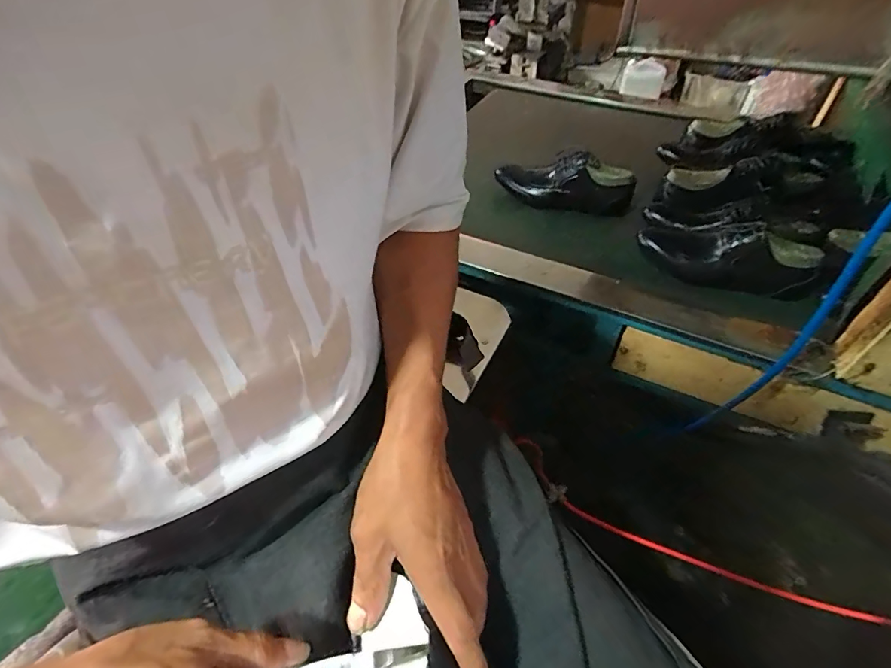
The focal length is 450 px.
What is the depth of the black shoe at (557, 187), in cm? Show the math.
Edge pixels: (494, 171), (635, 188)
True size across the view: about 29.3 cm
Size in pixels = sqrt((635 - 494)^2 + (188 - 171)^2) = 142 px
Depth = focal length * true size / size in pixels = 450 * 29.3 / 142 = 92.9 cm
